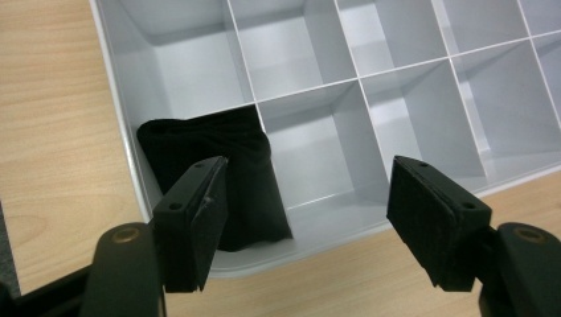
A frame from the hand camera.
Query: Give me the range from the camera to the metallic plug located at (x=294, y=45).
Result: Not in frame
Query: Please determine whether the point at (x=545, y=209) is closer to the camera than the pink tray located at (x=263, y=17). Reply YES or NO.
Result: Not in view
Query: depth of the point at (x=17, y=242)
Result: About 18.2 centimetres
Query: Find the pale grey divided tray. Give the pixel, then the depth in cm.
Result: (x=412, y=40), 20.2 centimetres
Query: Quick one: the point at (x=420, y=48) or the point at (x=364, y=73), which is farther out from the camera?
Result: The point at (x=364, y=73)
